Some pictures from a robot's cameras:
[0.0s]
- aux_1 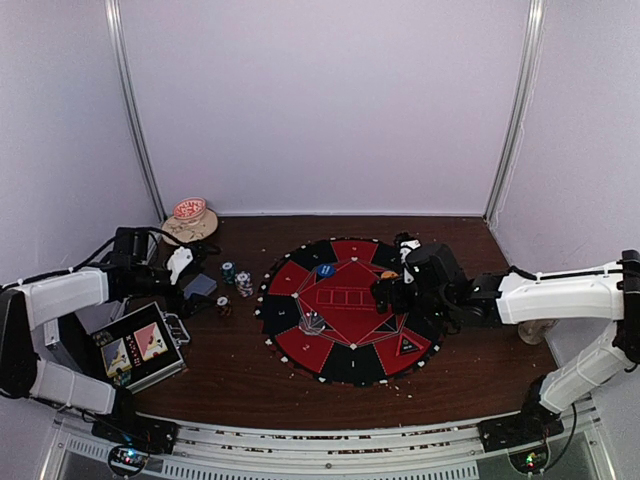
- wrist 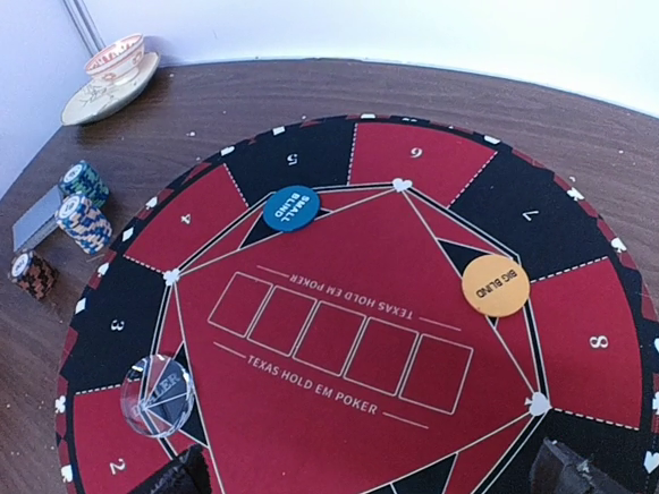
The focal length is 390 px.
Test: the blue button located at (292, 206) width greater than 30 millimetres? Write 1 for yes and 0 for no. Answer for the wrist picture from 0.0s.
1
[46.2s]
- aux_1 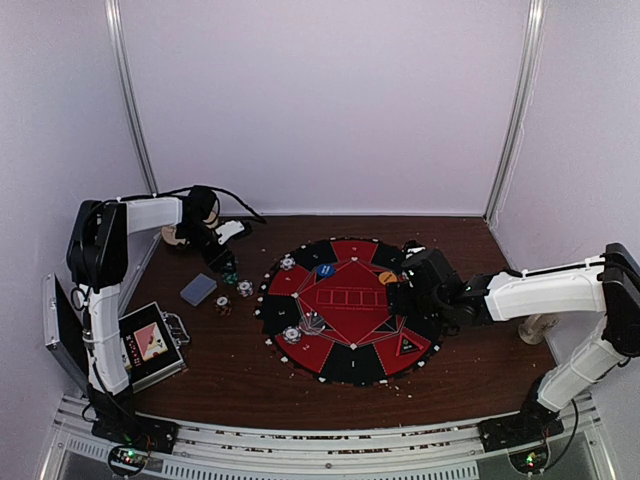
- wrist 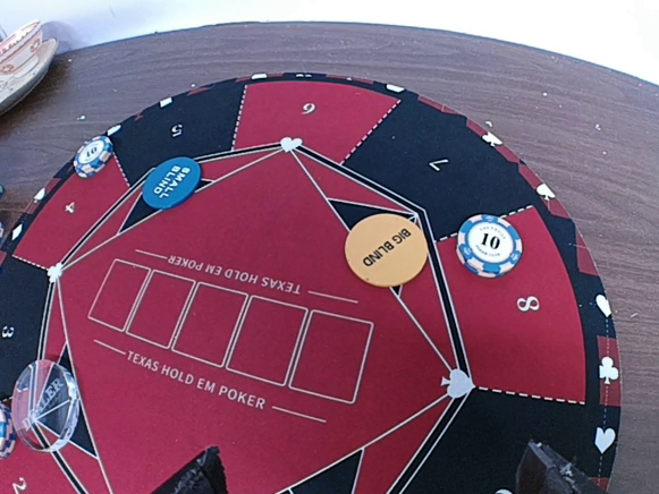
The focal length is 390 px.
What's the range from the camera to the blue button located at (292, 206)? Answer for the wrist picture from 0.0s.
It's roughly 313 millimetres from the lens.
